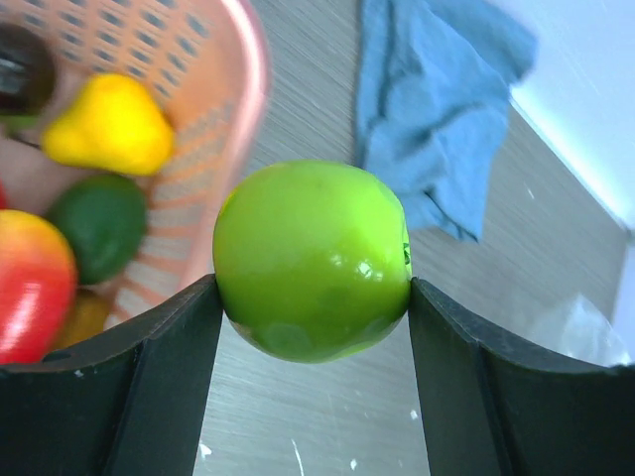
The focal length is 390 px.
Determine whether the green toy apple located at (x=313, y=259) is narrower than 3 centimetres. No
whats closer to the camera the dark green fruit located at (x=99, y=224) or the green toy apple located at (x=313, y=259) The green toy apple
what depth is the yellow pear located at (x=108, y=124) at
Roughly is fine. Don't use digits. Twenty-seven centimetres
